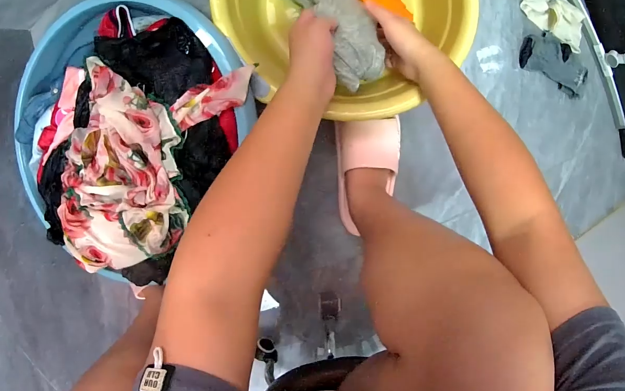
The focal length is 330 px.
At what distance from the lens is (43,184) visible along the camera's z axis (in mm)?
399

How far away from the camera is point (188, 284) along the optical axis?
9.00 inches

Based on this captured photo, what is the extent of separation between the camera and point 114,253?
40.2 centimetres

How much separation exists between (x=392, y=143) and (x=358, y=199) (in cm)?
10.9

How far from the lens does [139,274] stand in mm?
453

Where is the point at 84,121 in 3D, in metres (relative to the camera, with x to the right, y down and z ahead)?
(-0.331, -0.104, 0.376)

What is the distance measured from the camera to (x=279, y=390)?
52.5 cm

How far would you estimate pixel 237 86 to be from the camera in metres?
0.365

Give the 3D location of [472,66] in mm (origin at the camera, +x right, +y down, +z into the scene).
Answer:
(294, -229, 505)

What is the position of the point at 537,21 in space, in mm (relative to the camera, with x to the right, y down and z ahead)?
(456, -336, 459)

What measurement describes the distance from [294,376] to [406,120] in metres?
0.512

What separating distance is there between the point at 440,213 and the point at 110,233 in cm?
56.7

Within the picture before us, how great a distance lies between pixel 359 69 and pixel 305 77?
11.6 cm

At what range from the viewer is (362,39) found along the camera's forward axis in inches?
14.25

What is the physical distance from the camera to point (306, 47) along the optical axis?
31.1 centimetres

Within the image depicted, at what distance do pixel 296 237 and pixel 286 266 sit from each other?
6.9cm

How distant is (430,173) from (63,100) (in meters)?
0.641

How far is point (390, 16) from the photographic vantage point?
1.178 ft
